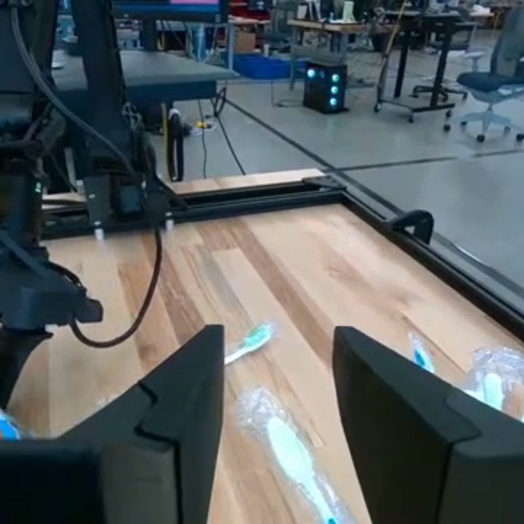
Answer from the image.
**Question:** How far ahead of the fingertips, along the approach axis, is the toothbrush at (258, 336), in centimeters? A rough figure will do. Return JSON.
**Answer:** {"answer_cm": 35}

